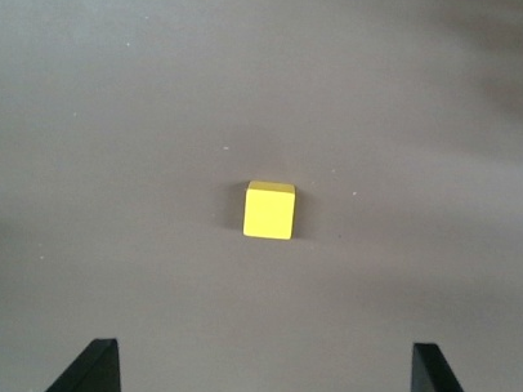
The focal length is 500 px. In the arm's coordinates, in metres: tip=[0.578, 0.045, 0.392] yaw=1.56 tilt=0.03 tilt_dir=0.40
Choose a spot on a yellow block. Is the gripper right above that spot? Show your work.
Yellow block: pixel (269, 200)
Spot straight below the gripper: (285, 174)
Gap right in the image ≈ -0.016 m
Gap up in the image ≈ -0.019 m
Image right, in the arm's axes = (cos(yaw), sin(yaw)) = (cos(1.56), sin(1.56)) = (0.011, 1.000)
Image up, in the arm's axes = (-sin(yaw), cos(yaw)) = (-1.000, 0.011)
Move = gap right × image right + gap up × image up = -0.016 × (0.011, 1.000) + (-0.019) × (-1.000, 0.011) = (0.019, -0.016) m
Goal = tip + move = (0.578, 0.045) + (0.019, -0.016) = (0.597, 0.029) m
Distance to move = √(0.019² + (-0.016)²) = 0.025 m
Lined up (within 0.02 m)? 0.025 ≥ 0.02, so no
